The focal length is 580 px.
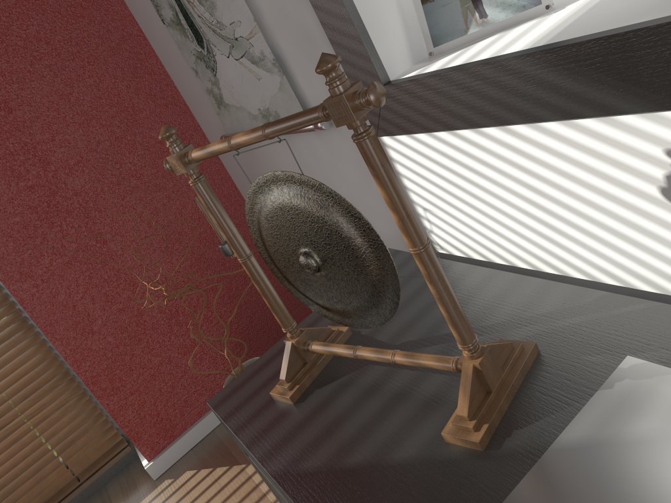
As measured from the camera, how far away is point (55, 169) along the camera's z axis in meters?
1.88

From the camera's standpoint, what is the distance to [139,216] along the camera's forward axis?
2.03 meters

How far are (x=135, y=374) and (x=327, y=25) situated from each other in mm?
1508

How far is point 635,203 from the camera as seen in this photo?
0.79 meters

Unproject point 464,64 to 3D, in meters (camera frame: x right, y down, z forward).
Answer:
(0.19, -0.28, 0.88)

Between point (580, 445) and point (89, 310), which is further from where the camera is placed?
point (89, 310)

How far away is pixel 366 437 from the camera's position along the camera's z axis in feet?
2.80

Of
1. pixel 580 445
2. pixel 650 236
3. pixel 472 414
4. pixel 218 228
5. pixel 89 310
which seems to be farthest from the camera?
pixel 89 310

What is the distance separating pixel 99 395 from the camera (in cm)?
203

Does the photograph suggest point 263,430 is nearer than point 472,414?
No

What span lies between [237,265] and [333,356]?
48.0 inches

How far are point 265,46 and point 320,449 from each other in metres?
0.88

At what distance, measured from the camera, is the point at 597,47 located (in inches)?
26.4

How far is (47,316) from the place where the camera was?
192cm

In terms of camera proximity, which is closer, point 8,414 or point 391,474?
point 391,474

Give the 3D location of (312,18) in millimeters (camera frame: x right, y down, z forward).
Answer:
(-44, -450, 1121)

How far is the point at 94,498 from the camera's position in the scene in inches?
88.1

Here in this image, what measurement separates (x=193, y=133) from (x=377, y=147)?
1571 mm

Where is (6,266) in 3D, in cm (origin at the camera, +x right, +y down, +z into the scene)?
(-104, 5, 185)

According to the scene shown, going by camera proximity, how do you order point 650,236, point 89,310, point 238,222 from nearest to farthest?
point 650,236, point 89,310, point 238,222

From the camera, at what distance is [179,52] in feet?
5.91

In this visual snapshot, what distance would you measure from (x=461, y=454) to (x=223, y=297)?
5.22ft

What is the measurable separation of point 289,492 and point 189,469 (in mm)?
1411
